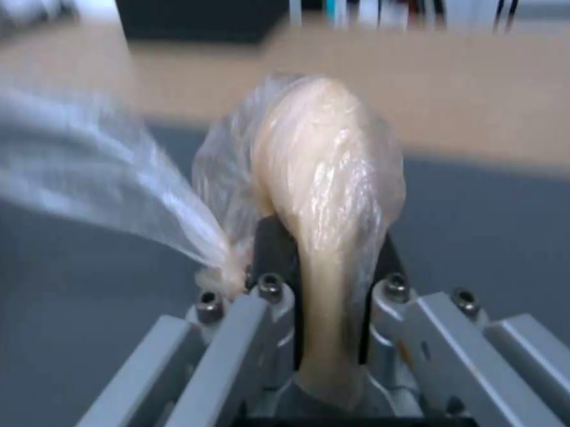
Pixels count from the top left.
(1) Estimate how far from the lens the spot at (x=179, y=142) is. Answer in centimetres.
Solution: 22.6 cm
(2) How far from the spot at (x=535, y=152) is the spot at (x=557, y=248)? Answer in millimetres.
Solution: 66 mm
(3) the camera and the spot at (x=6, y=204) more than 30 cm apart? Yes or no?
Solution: no
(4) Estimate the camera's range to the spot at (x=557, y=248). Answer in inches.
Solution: 5.7 in
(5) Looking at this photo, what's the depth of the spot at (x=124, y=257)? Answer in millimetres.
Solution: 161 mm
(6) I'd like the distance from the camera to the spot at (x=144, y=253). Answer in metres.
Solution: 0.161 m
